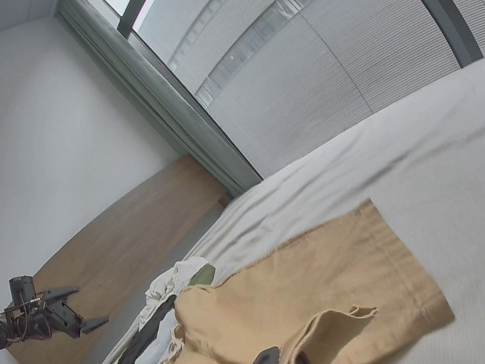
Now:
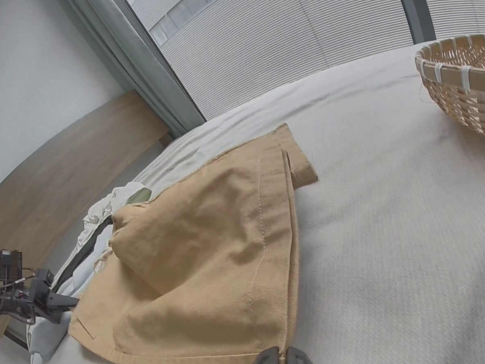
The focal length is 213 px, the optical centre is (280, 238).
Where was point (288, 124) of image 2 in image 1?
[373, 200]
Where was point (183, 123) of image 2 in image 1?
[239, 183]
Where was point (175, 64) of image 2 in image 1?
[225, 125]
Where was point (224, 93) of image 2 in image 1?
[277, 149]
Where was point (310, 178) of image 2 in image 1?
[445, 319]
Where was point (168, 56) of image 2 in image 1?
[217, 118]
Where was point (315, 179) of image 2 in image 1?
[451, 319]
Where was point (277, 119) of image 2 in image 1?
[354, 190]
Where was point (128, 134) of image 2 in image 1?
[187, 198]
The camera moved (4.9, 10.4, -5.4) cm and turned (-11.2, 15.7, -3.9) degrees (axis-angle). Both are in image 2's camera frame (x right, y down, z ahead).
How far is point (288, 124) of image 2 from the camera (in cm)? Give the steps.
Same point in image 1: (373, 200)
Lens distortion: too large to triangulate
Depth ≈ 39.7 cm
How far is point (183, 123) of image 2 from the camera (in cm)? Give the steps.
Same point in image 1: (239, 183)
Lens distortion: too large to triangulate
Depth ≈ 124.1 cm
